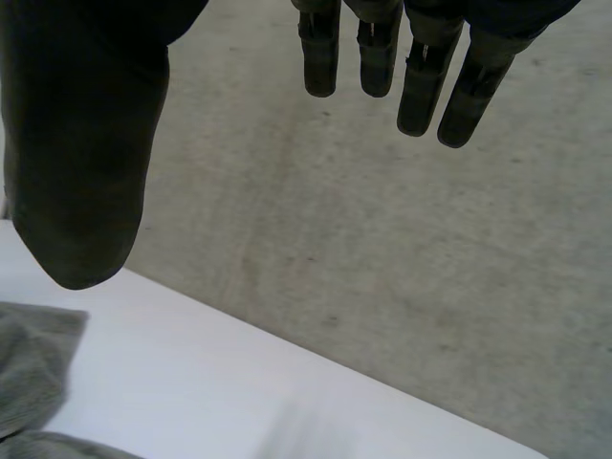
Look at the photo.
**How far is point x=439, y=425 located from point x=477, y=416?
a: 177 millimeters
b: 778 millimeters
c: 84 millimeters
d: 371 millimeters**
c

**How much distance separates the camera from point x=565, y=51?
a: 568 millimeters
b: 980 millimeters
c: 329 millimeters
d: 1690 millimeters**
a

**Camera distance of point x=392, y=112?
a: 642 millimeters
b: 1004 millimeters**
a

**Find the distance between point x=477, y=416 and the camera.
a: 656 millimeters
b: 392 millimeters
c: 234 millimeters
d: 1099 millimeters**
a

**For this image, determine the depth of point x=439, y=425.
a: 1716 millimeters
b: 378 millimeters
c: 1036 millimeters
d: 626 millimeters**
d

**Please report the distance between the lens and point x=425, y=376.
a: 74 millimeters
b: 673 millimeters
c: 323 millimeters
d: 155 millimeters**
b

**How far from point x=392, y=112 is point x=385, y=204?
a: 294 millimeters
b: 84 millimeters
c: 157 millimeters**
c

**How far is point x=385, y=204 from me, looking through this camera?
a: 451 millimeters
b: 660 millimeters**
b

